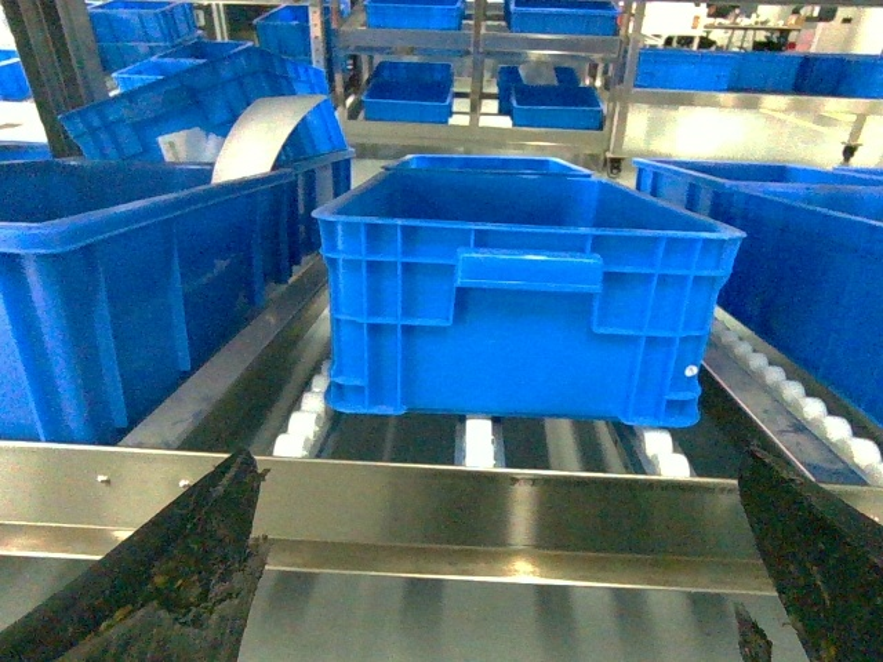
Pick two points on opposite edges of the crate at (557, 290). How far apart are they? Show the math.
Real size ≈ 28.7 cm
Opposite edges: (330, 281), (716, 297)
Apparent size = √((716 − 330)² + (297 − 281)²) = 386 px
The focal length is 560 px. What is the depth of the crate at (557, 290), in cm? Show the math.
Depth = focal length × real size / apparent size = 560 × 28.7 / 386 = 41.6 cm
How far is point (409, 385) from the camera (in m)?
0.443
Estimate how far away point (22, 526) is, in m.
0.393
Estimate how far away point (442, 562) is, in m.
0.395
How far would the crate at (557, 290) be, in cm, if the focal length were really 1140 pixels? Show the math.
Depth = focal length × real size / apparent size = 1140 × 28.7 / 386 = 84.8 cm
